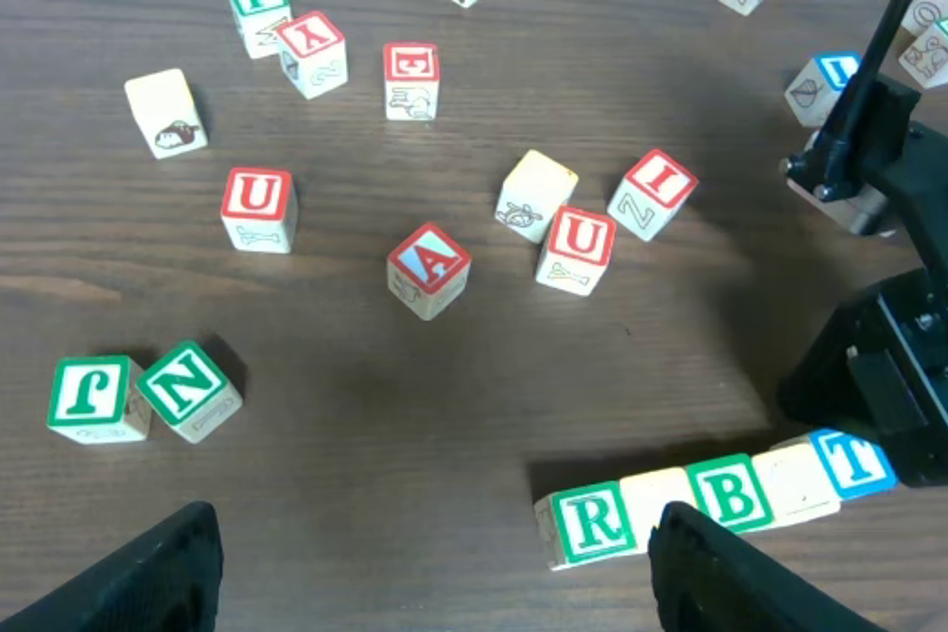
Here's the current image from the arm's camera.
Suppose a robot must pull the green cube at (195, 399), not push it, so it ends up further off-centre in the image. Which side of the green cube at (195, 399) should the gripper hold, left or right?
left
If a reach ended at the green cube at (195, 399) instead of the blue-edged block at (855, 463), which way must the arm go to fix it, left or right?
right
